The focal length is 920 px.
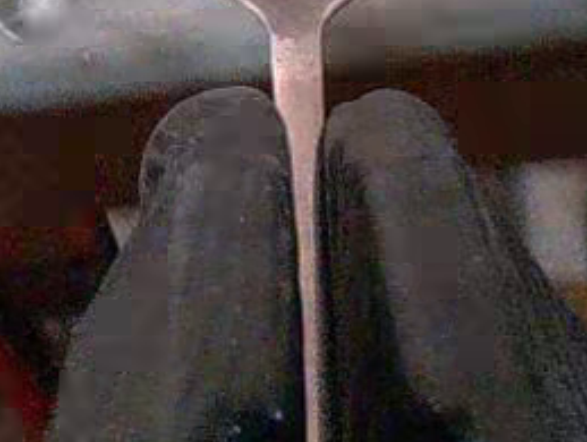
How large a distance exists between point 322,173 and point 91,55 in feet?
0.652

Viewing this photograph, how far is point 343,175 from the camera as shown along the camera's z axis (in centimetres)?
8.4

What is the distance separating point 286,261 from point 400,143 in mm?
21

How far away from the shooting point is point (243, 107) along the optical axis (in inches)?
3.97

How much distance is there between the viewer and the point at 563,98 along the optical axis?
11.26 inches

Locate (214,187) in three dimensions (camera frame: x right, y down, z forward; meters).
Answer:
(-0.007, -0.003, 0.075)

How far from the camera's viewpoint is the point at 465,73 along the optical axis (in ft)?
0.903

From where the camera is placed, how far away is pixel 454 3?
0.266 meters

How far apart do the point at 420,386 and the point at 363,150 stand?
0.095ft

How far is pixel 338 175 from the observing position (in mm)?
86

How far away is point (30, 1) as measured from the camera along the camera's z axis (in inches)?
12.14

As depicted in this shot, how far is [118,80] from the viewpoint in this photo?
0.277 meters

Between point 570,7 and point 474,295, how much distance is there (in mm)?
218

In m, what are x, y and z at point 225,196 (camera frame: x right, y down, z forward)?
(-0.006, -0.002, 0.074)

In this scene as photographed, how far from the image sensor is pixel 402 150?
83 mm

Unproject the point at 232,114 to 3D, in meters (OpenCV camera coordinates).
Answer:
(-0.007, -0.011, 0.096)

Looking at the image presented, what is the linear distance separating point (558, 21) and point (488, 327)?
0.219 metres
